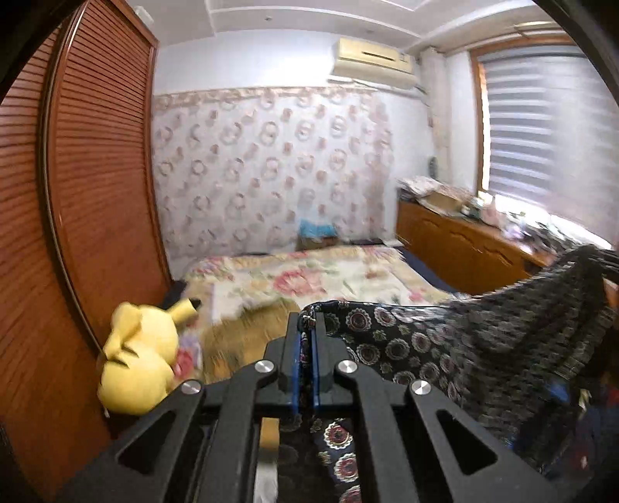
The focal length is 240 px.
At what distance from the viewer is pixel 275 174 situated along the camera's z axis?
2.04 meters

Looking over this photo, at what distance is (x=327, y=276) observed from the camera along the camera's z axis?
1333mm

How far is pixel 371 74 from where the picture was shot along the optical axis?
1672 millimetres

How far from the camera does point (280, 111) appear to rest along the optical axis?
1817 millimetres

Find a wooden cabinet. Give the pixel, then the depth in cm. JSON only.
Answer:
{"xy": [464, 240], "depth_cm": 150.5}

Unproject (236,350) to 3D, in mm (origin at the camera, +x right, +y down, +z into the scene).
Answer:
(-129, 173, 398)

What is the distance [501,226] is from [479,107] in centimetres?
110.6

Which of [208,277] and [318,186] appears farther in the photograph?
[318,186]

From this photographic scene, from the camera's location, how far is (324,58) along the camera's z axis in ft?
5.45

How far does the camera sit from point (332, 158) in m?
2.08

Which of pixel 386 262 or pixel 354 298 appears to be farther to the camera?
pixel 386 262

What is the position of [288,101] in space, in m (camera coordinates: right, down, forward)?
(-0.170, -1.384, 1.788)

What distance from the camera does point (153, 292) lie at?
38.57 inches

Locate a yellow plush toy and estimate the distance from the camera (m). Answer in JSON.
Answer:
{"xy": [139, 364], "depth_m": 0.486}

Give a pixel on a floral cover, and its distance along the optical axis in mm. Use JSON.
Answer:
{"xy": [310, 279], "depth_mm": 1314}

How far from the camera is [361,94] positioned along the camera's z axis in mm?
1857

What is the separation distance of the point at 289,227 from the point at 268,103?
1.19 metres

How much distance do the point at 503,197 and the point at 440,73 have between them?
1.37m

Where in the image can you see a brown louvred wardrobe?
(97, 174)

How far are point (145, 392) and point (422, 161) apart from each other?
2.87 metres

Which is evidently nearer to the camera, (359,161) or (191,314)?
(191,314)
